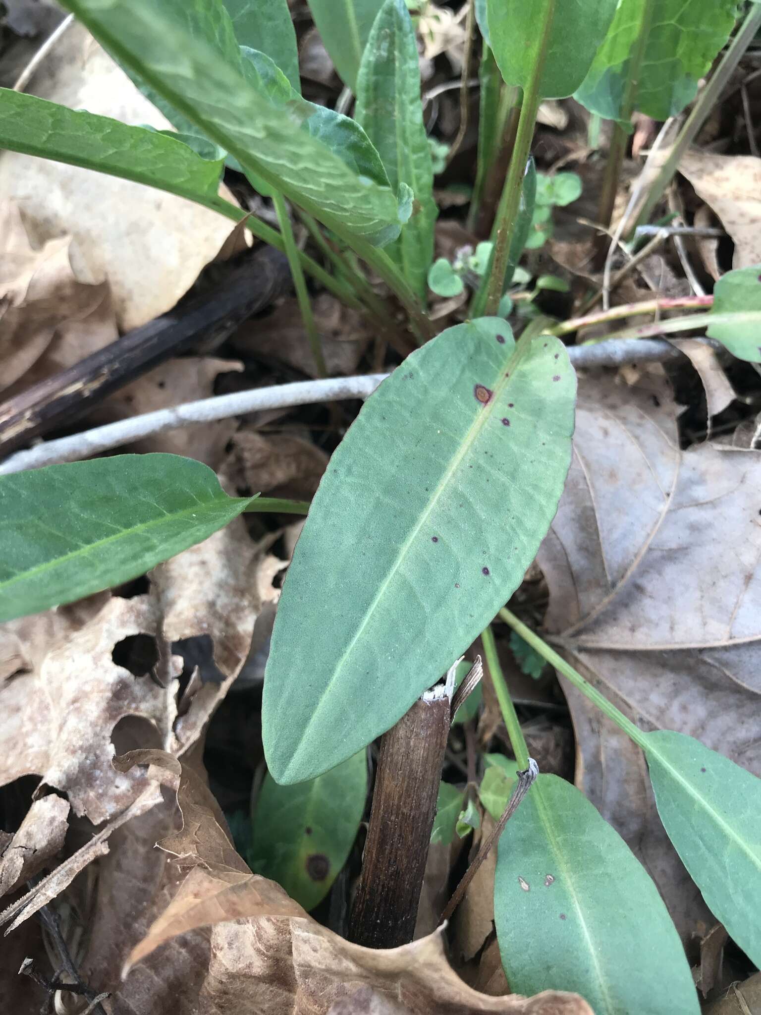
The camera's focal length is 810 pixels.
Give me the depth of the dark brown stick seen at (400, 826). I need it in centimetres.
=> roughly 15.0 cm
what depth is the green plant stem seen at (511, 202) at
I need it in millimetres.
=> roughly 179 mm
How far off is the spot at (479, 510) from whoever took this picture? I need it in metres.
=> roughly 0.147 m
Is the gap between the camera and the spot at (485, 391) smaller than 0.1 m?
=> no
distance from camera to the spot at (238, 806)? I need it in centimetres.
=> roughly 19.2 cm
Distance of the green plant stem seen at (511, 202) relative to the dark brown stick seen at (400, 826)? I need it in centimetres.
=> roughly 13.2 cm
